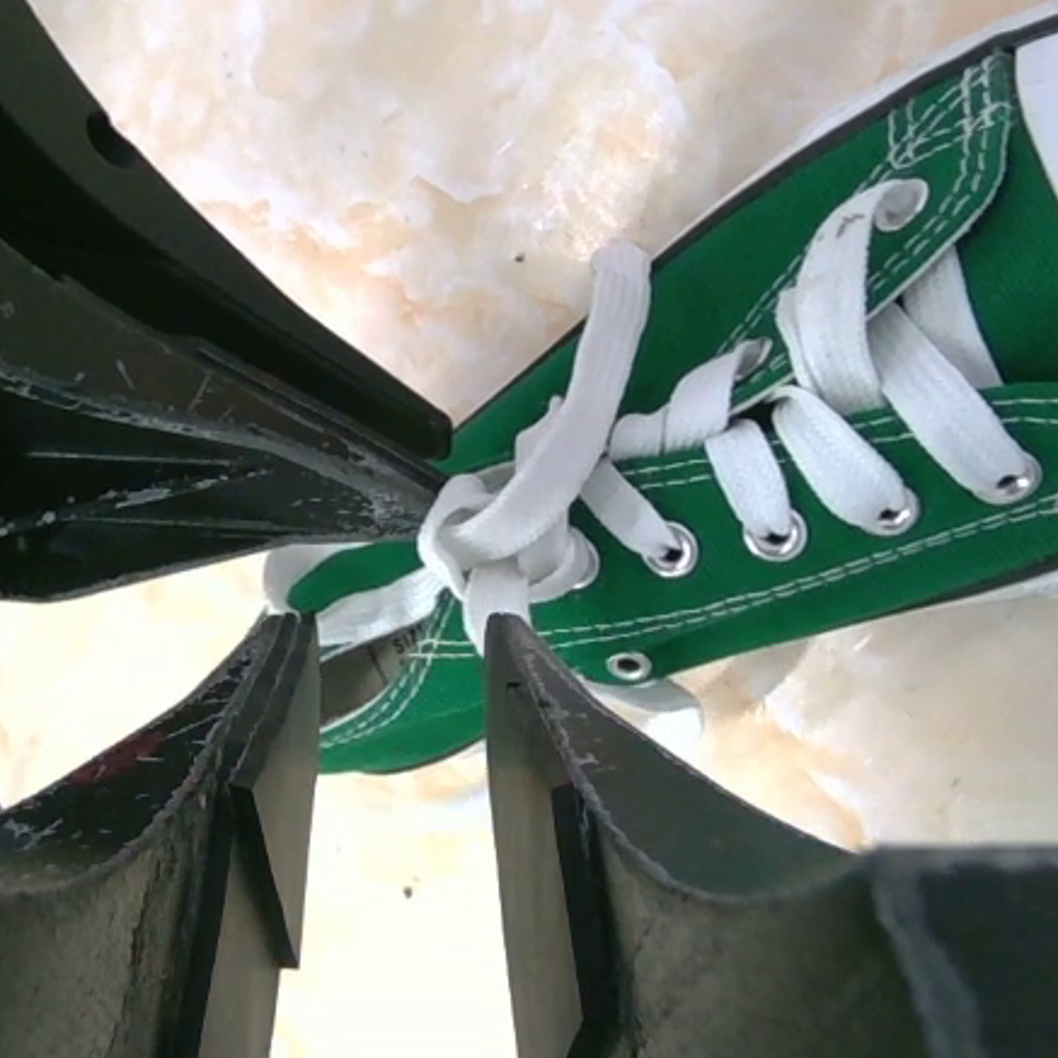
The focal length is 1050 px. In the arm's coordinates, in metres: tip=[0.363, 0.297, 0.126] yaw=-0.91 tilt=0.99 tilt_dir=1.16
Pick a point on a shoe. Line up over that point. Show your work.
Shoe: at (1037, 337)
Spot straight below the gripper: (685, 563)
Gap right in the image ≈ 0.073 m
Gap up in the image ≈ 0.043 m
Image right, in the arm's axes = (cos(yaw), sin(yaw)) = (cos(-0.91), sin(-0.91)) = (0.614, -0.790)
Image up, in the arm's axes = (-sin(yaw), cos(yaw)) = (0.790, 0.614)
Move = gap right × image right + gap up × image up = 0.073 × (0.614, -0.790) + 0.043 × (0.790, 0.614) = (0.079, -0.031) m
Target = tip + move = (0.363, 0.297) + (0.079, -0.031) = (0.442, 0.266) m
Distance to move = √(0.079² + (-0.031)²) = 0.085 m
Lined up before moving (within 0.02 m)? 0.085 ≥ 0.02, so no
